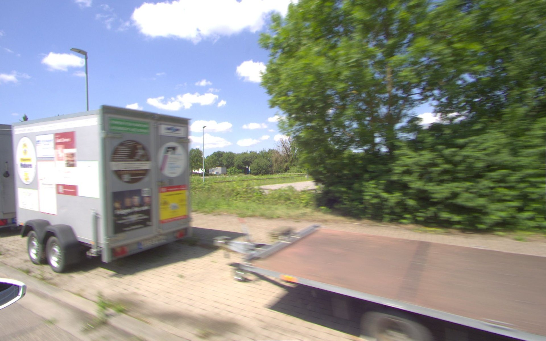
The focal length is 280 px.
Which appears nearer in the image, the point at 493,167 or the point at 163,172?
the point at 163,172

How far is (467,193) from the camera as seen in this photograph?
19.3ft

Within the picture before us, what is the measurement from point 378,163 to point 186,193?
542cm

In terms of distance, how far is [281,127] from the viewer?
10.6 metres

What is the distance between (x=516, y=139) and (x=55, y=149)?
9.16m

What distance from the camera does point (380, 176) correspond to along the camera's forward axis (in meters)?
7.07

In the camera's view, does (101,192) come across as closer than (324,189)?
Yes

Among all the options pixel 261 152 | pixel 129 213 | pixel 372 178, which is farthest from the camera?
pixel 261 152

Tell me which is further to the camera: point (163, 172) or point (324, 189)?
point (324, 189)

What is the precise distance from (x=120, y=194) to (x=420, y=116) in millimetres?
9866

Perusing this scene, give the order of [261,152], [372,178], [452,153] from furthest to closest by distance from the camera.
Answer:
[261,152]
[372,178]
[452,153]

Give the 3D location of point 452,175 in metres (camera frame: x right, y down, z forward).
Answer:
(3.90, 0.00, 6.09)

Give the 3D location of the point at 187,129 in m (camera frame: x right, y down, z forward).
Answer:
(-1.59, -0.83, 5.16)

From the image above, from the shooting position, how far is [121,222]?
411 centimetres

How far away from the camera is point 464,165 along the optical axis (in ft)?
19.2

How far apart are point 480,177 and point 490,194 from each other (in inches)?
41.9

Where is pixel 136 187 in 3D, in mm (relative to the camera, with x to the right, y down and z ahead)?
(-2106, 182, 4301)

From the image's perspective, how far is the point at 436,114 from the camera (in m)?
11.2

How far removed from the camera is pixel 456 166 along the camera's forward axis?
6.43m

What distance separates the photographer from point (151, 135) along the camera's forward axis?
4.48 m

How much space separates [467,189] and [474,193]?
194 mm

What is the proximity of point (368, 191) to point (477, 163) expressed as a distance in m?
2.27

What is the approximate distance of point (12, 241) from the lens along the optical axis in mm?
6127
